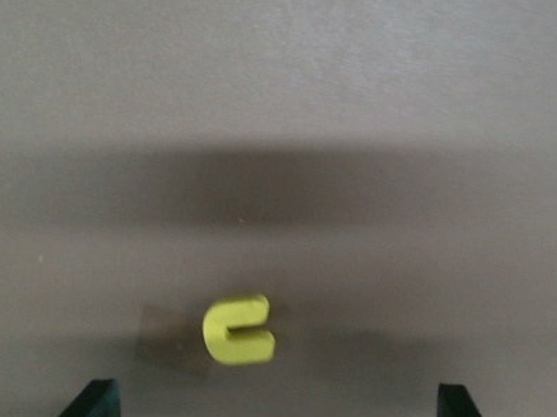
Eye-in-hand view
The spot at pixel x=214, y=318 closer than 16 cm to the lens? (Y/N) N.
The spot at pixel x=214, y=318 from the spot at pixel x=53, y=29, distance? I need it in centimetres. 11.6 cm.
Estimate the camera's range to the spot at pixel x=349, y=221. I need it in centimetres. 19.5 cm.
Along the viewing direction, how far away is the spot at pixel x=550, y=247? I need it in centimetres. 18.9 cm.
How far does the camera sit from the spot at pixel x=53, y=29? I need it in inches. 7.6 in.
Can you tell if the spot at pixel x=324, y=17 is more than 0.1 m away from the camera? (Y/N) Y.
